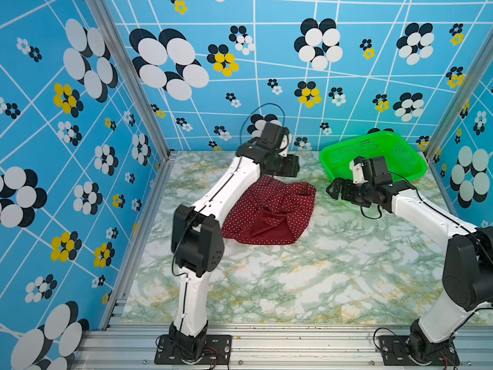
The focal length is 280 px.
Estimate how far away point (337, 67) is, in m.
0.964
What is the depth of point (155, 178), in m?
1.198
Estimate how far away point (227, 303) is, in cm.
83.4
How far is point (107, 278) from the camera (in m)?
0.868
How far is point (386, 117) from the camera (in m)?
1.123
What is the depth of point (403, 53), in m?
0.928
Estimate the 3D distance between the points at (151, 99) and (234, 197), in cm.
69.6
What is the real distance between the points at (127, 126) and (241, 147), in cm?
56.1
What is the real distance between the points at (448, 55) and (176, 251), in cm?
102.7
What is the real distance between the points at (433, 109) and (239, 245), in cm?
91.0
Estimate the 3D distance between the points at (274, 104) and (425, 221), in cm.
47.9
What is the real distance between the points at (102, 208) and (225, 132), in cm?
54.8
